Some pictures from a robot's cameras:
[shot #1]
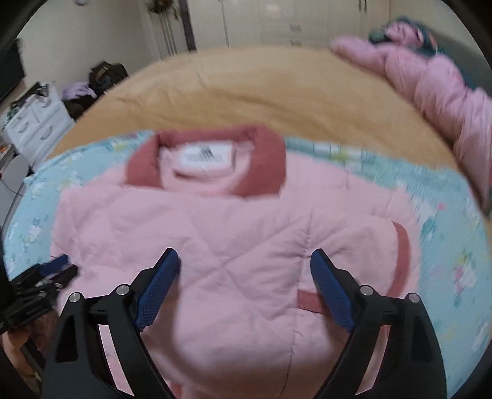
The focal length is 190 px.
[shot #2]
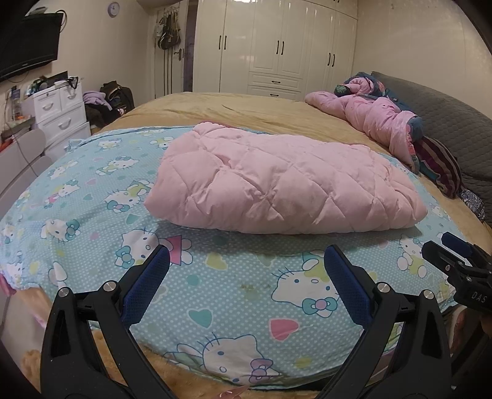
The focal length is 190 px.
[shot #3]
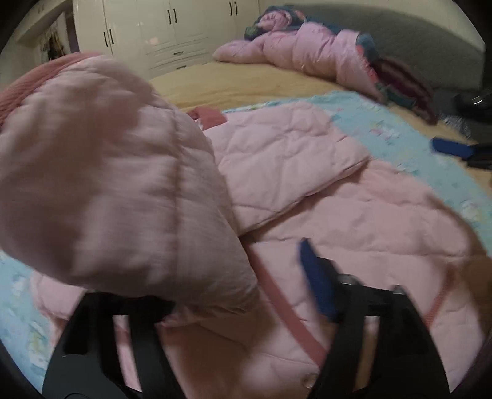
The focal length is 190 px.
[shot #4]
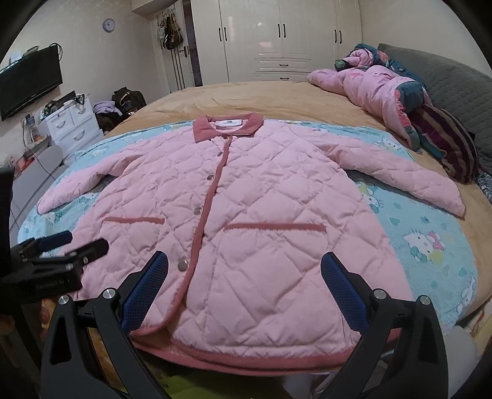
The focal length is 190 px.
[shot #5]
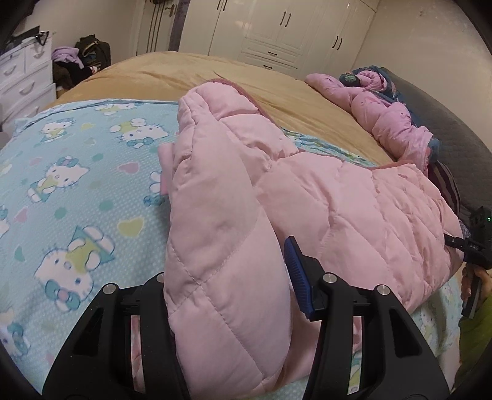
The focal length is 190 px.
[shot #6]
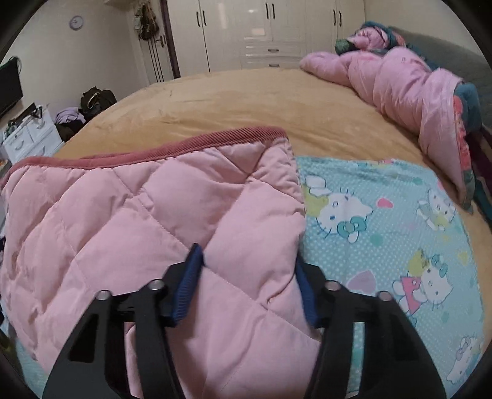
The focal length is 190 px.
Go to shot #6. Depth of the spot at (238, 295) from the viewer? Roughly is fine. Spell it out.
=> Four inches
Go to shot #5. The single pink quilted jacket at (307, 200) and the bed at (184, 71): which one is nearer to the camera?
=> The single pink quilted jacket
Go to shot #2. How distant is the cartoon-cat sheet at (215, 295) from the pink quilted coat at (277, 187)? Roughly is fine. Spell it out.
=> Six inches
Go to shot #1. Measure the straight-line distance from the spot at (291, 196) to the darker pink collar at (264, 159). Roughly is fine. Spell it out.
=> Three inches
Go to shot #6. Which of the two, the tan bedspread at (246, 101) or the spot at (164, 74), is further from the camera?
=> The spot at (164, 74)
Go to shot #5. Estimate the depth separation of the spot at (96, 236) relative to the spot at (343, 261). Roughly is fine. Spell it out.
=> Two inches
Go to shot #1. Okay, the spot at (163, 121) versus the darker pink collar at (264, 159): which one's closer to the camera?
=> The darker pink collar at (264, 159)
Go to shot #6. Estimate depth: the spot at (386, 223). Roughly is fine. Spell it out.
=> Eight inches
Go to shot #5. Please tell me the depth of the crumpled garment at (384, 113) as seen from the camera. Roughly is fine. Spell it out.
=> Thirty inches
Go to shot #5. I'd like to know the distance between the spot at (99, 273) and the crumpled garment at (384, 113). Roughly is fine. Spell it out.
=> Forty-nine inches
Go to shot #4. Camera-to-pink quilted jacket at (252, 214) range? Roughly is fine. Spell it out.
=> Eleven inches
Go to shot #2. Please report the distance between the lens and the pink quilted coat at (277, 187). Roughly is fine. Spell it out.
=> Ten inches
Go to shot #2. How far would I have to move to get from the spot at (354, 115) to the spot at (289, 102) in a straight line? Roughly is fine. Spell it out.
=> Twenty-six inches
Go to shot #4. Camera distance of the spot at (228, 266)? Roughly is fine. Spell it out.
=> Eight inches
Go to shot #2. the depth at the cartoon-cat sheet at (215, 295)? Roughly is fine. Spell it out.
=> Eight inches
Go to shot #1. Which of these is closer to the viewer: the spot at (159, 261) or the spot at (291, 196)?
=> The spot at (159, 261)
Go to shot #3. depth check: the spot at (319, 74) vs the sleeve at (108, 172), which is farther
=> The spot at (319, 74)
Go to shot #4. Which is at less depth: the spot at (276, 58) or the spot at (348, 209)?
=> The spot at (348, 209)
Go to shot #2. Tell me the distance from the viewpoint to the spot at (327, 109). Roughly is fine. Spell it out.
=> Fifty-four inches
